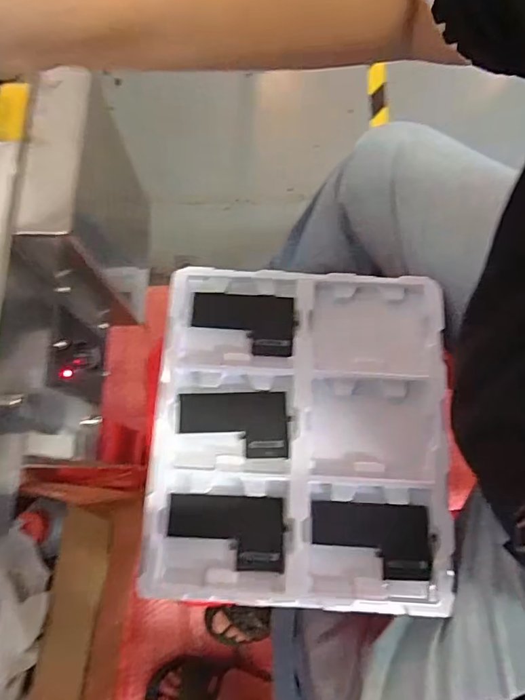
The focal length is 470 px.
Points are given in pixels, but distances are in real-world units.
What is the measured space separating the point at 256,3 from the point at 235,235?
964mm

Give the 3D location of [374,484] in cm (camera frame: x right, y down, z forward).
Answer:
(10.6, 12.7, 44.1)

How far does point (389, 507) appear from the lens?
17.23 inches

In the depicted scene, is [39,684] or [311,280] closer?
[311,280]

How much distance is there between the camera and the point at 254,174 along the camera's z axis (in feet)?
3.673

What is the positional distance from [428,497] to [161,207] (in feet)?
2.947

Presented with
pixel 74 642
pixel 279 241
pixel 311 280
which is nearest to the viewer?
pixel 311 280

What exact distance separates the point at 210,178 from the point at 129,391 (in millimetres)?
533

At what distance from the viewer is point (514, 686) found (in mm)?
341

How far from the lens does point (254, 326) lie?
0.489 m

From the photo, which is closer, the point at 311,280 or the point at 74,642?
the point at 311,280

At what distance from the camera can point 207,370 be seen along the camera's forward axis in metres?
0.473

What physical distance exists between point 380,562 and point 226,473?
0.162 m

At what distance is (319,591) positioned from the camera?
0.415m

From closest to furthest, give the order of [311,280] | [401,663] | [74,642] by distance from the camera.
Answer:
[401,663]
[311,280]
[74,642]

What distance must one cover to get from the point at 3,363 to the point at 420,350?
1.333 feet

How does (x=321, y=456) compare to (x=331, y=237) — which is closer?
(x=321, y=456)

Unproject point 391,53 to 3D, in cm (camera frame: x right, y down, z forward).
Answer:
(7.7, -17.7, 27.9)

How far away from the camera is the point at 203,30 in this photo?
0.694ft

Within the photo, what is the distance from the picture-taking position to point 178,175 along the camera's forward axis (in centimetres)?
107.7

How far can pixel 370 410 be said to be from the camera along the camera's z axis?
46.5 centimetres

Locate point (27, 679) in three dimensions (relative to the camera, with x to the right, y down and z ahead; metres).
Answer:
(-0.299, 0.418, 0.593)

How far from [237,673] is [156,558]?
57.1 centimetres
